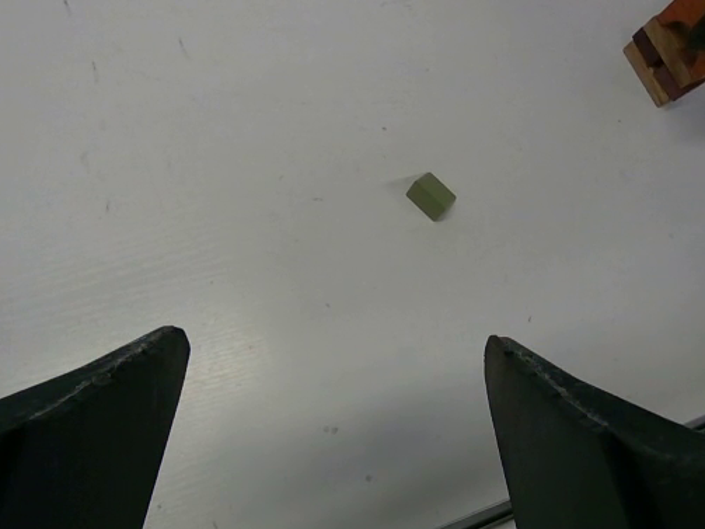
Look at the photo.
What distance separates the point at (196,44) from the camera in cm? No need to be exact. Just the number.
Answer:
41
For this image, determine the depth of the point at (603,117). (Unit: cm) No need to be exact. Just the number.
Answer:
45
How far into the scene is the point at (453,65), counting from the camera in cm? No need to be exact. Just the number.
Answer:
44
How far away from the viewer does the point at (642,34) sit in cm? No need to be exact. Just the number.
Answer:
45
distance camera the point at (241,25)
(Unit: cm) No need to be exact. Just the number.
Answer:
42
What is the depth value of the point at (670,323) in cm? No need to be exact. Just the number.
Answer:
42
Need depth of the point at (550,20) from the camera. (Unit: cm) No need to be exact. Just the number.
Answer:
47
